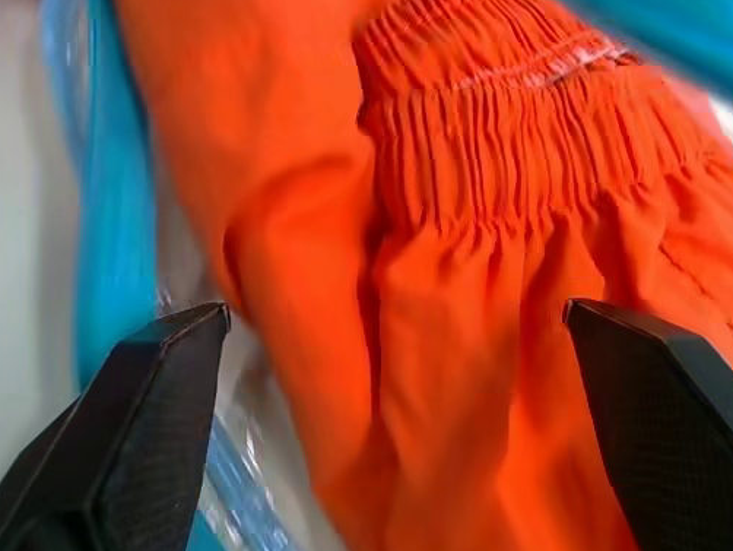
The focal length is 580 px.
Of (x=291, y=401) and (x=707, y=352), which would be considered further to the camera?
(x=291, y=401)

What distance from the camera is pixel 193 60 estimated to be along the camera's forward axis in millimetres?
97

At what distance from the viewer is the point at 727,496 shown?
6.2 centimetres

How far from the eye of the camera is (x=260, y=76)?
0.322 feet

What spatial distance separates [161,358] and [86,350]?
3.2cm

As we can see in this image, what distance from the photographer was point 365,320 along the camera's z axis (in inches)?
4.03

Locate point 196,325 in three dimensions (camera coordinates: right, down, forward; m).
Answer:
(-0.025, 0.007, 0.084)

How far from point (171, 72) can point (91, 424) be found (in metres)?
0.061

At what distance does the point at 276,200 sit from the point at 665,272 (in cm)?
8.0

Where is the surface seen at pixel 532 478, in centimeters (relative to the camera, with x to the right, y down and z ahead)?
(2.8, 3.5, 9.8)

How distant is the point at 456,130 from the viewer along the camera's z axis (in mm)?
115

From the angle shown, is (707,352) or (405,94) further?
(405,94)

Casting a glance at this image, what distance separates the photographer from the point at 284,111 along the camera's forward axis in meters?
0.098

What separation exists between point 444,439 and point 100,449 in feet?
0.179

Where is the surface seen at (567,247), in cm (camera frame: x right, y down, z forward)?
(4.0, -0.6, 11.4)

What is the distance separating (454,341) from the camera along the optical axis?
0.327ft

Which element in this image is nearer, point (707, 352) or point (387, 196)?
point (707, 352)

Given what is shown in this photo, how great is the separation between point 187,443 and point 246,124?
0.168 ft

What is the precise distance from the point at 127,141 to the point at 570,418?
0.305 feet

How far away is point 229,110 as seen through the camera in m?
0.096

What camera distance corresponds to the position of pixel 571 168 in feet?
0.393
